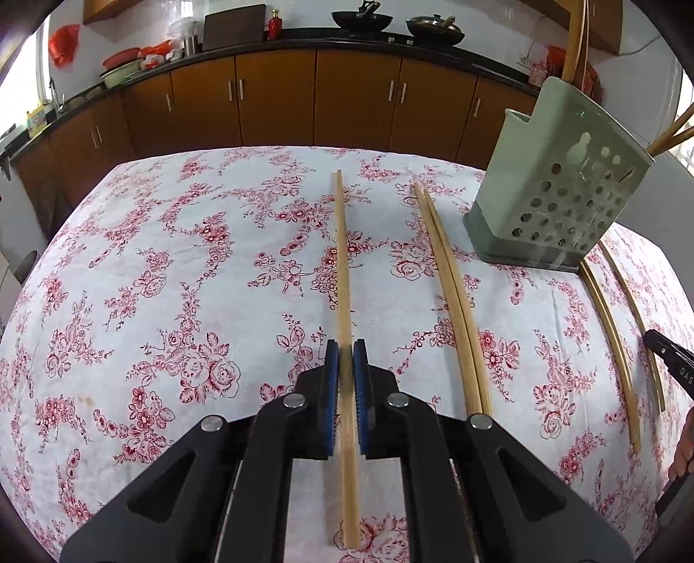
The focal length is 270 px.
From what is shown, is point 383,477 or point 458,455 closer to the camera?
point 458,455

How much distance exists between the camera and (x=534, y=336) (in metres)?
0.140

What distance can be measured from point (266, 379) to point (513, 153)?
192 mm

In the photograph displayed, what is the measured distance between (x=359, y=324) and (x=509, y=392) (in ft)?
0.304

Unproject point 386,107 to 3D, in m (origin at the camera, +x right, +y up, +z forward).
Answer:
(0.186, 0.804, 1.035)

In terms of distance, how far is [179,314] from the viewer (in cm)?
13.1

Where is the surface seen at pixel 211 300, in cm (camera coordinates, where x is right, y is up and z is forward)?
(-7.7, -1.1, 13.9)

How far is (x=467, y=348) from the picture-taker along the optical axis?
130mm

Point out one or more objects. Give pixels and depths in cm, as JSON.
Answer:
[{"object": "holder", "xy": [560, 182], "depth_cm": 11.9}, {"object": "floral tablecloth", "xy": [174, 260], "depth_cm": 15.5}, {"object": "chopstick", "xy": [343, 260], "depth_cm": 16.1}]

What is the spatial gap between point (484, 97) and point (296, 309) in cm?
137.9

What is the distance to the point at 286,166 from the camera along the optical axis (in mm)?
230

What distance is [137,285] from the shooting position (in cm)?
13.9

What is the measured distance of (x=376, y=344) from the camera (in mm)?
132

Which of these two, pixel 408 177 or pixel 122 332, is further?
pixel 408 177

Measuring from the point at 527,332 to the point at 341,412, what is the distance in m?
0.126

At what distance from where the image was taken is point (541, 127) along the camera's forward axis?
9.9cm

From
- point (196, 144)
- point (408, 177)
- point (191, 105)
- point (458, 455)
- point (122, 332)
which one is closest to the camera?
point (458, 455)

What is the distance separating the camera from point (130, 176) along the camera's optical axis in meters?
0.229
